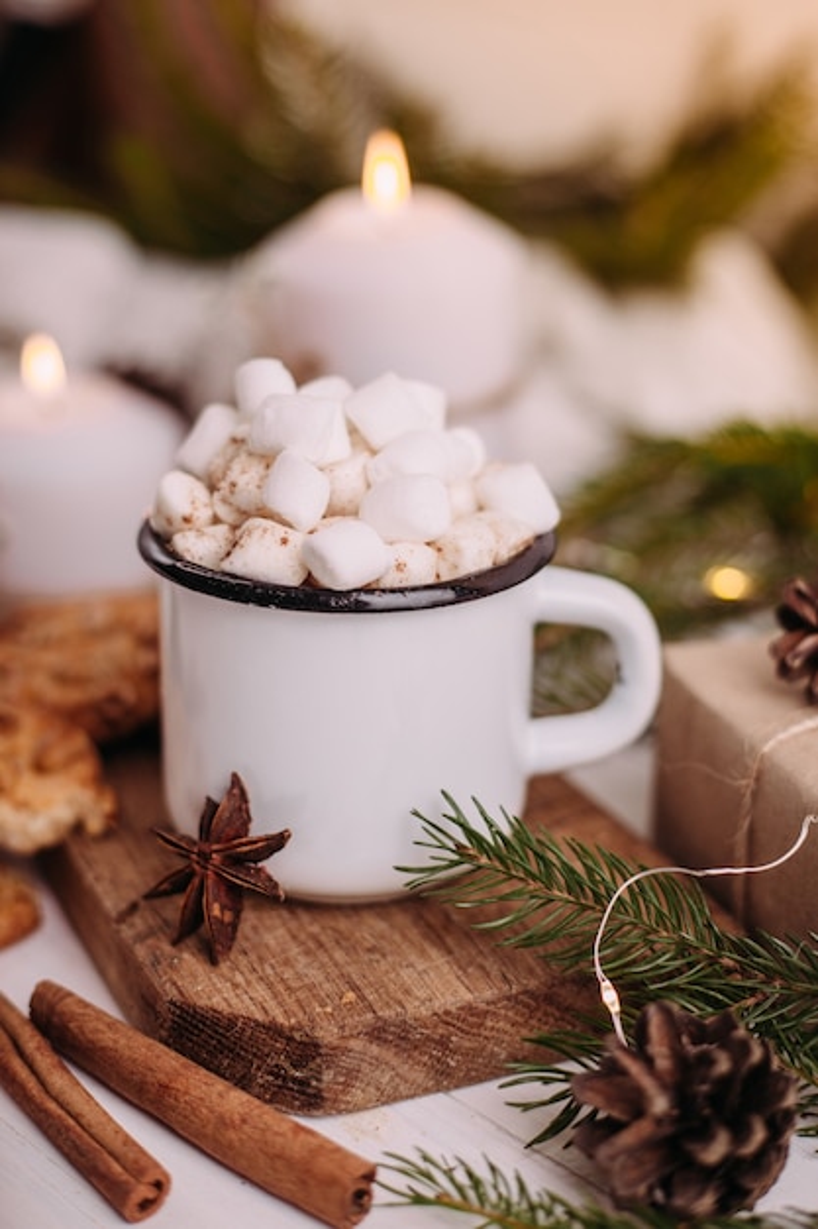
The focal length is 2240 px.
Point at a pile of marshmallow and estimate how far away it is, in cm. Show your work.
Position in the image: (344, 487)
Opposite edges: (163, 476), (556, 507)
Size in the image = √((556 − 163)² + (507 − 476)²) = 394 px
Actual size ≈ 8.4 cm
Distance from the camera = focal length × actual size / size in the image = 2240 × 8.4 / 394 = 47.8 cm
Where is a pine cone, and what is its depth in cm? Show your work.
Position in the image: (687, 1114)
Opposite edges: (573, 1090), (789, 1135)
Size in the image = √((789 − 573)² + (1135 − 1090)²) = 221 px
Actual size ≈ 4.1 cm
Distance from the camera = focal length × actual size / size in the image = 2240 × 4.1 / 221 = 41.6 cm
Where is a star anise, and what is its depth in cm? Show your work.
Position in the image: (220, 868)
Opposite edges: (210, 959), (238, 774)
Size in the image = √((238 − 210)² + (959 − 774)²) = 187 px
Actual size ≈ 4.0 cm
Distance from the camera = focal length × actual size / size in the image = 2240 × 4.0 / 187 = 47.9 cm
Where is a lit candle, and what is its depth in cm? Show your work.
Position in the image: (399, 285)
Opposite edges: (271, 244), (522, 328)
Size in the image = √((522 − 271)² + (328 − 244)²) = 265 px
Actual size ≈ 7.6 cm
Distance from the camera = focal length × actual size / size in the image = 2240 × 7.6 / 265 = 64.2 cm
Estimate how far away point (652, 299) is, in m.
0.791
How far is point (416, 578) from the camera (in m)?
0.467
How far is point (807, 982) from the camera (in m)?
0.456
